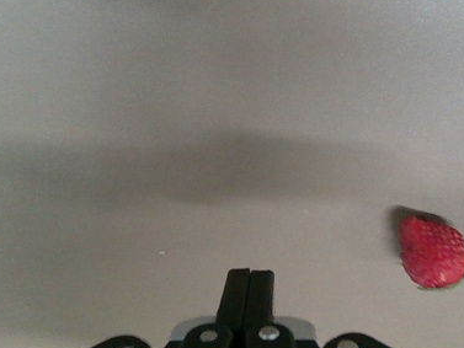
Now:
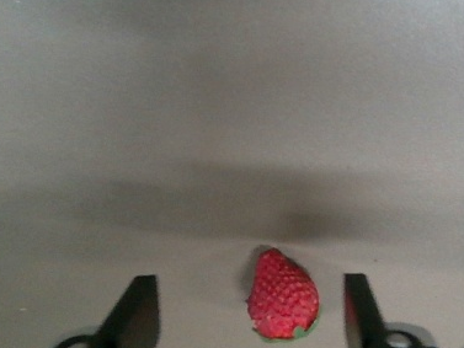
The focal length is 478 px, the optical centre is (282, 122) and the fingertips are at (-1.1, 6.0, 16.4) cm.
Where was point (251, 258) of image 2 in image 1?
[386, 217]
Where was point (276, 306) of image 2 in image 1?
[430, 259]
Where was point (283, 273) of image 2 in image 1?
[430, 232]
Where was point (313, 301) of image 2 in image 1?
[458, 257]
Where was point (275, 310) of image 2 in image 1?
[429, 262]
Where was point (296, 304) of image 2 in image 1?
[448, 257]
